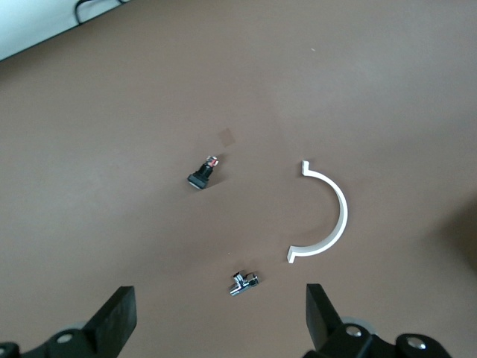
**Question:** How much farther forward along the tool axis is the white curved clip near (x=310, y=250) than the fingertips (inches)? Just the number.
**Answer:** 14.6

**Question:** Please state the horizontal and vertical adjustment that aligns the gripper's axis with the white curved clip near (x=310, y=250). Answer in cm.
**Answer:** 14.0 to the right / 9.8 down

